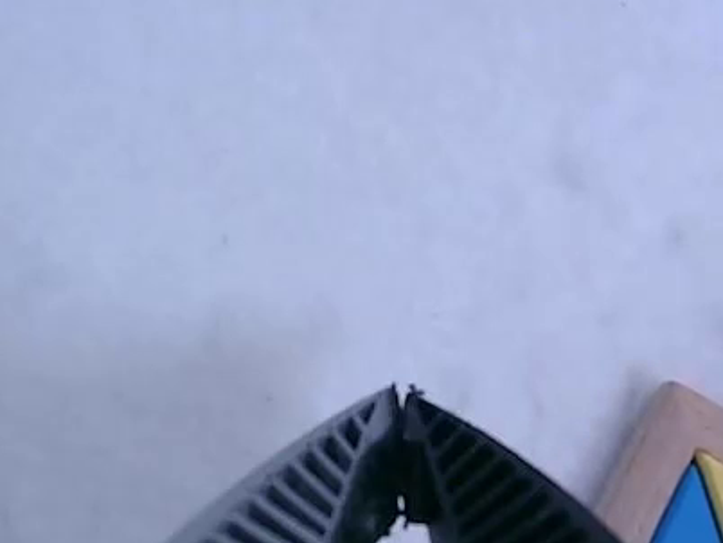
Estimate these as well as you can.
How far is point (130, 268) from me, looking through this camera in cm? approximately 16.9 cm
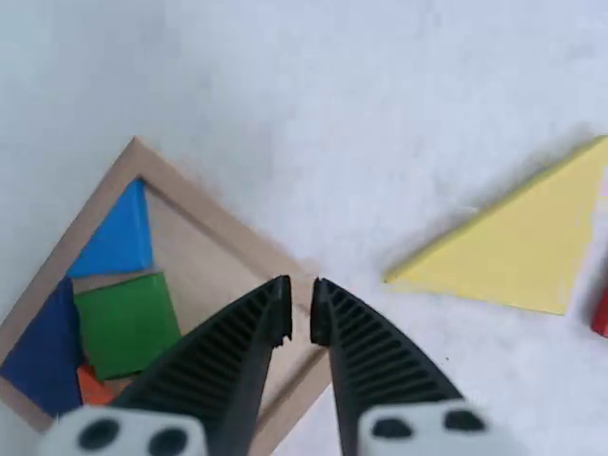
How far is point (226, 199) from me, looking through this camera in cm? approximately 18.3 cm
